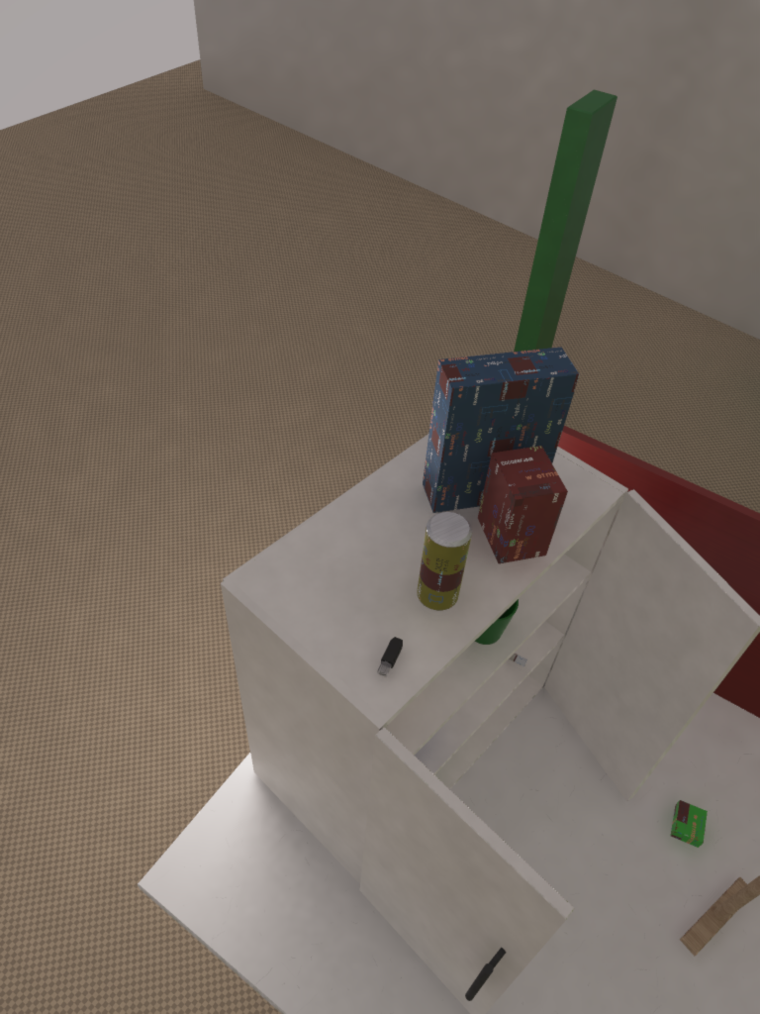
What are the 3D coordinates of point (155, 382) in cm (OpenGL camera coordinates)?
(-92.9, 51.5, -312.9)

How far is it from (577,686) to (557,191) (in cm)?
166.1

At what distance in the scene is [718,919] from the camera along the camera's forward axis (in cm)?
124.1

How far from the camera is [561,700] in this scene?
4.858 ft

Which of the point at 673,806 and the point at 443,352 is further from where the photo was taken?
the point at 443,352

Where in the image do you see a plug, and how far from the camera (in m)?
[390,656], 0.884 m

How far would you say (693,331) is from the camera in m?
3.58

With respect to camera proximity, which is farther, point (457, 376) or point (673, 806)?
point (673, 806)

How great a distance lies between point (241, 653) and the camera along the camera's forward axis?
104.9 cm

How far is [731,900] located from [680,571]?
0.56m

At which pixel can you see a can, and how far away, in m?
[443,559], 0.866 m

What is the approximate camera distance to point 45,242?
3.83 m

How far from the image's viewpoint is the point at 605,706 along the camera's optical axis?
4.407 feet

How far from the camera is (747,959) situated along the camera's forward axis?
1.22 m

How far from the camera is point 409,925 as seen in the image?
1141 mm

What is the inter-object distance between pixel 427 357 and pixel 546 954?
2534 millimetres

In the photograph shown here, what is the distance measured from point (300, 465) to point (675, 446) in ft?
4.91

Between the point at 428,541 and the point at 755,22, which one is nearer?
the point at 428,541

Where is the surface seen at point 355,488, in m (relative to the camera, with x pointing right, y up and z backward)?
(-0.035, 0.026, -1.081)
